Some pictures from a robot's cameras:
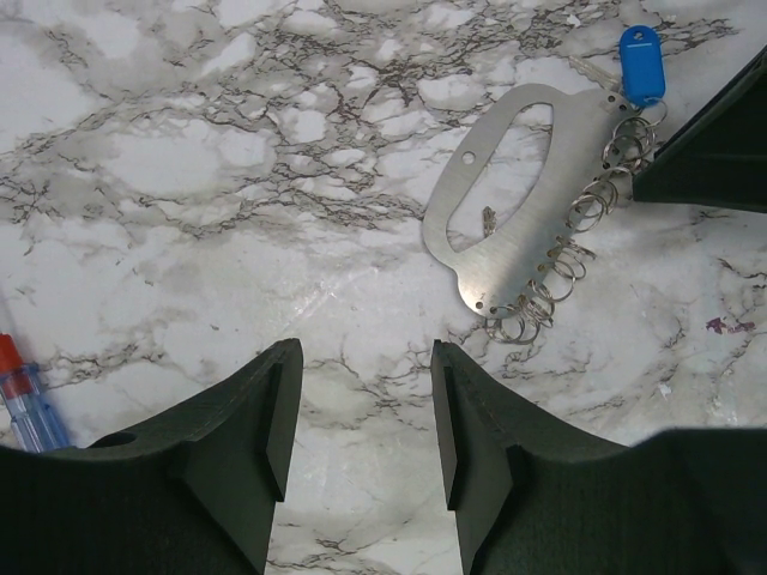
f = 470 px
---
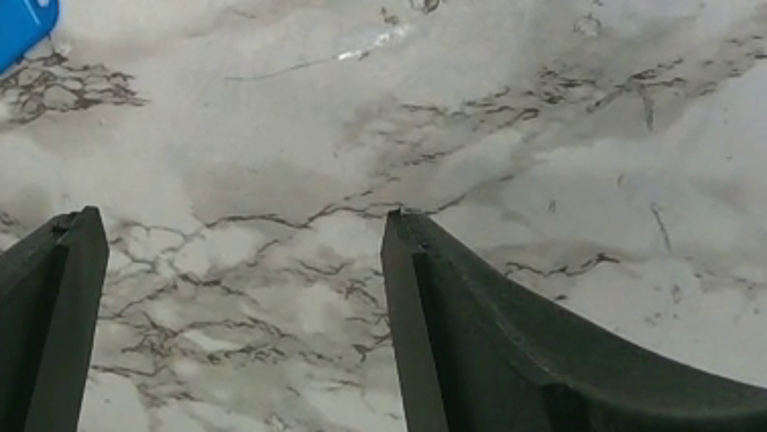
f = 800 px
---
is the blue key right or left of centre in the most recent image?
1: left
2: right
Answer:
1
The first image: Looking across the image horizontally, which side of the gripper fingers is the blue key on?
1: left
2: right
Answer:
2
